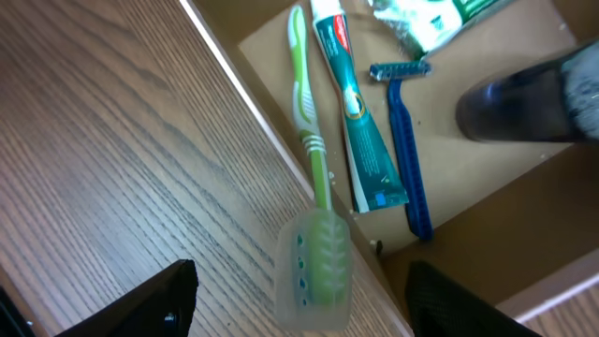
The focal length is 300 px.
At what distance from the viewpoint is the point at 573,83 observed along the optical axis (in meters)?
0.118

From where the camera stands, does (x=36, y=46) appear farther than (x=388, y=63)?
Yes

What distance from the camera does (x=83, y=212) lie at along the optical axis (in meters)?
0.230

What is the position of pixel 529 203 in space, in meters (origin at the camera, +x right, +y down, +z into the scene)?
(0.127, 0.020, 0.165)

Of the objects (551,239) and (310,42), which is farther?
(310,42)

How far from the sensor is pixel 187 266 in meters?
0.091

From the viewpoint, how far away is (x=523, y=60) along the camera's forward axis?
19.6cm

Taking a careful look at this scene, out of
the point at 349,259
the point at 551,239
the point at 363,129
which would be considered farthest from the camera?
the point at 363,129

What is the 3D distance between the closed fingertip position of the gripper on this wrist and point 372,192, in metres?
0.119

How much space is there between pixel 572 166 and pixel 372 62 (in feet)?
0.434

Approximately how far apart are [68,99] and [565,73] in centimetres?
29.9

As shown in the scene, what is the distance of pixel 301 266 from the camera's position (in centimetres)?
9.3

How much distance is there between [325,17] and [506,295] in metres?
0.175

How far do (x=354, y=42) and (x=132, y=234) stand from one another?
8.38 inches

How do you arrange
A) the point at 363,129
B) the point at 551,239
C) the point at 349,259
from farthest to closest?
the point at 363,129
the point at 551,239
the point at 349,259

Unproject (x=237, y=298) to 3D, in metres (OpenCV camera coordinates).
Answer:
(-0.044, 0.096, 0.223)

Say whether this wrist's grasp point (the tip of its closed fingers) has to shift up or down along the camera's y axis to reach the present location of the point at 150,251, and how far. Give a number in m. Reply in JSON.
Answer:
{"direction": "down", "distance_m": 0.028}

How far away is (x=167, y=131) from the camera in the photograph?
0.220 meters

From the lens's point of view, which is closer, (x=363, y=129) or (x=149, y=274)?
(x=363, y=129)

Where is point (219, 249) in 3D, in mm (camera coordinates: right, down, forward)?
(-56, 60, 222)

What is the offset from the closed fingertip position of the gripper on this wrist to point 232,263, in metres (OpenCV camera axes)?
(-0.047, 0.035, 0.126)

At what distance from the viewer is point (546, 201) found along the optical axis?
0.156m

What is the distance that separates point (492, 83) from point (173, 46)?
0.210 metres

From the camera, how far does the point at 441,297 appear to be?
0.233 ft

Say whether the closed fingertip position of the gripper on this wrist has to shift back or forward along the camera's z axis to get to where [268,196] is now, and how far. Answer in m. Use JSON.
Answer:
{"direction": "forward", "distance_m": 0.121}

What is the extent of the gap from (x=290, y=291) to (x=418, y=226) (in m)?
0.135

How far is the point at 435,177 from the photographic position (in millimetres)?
206
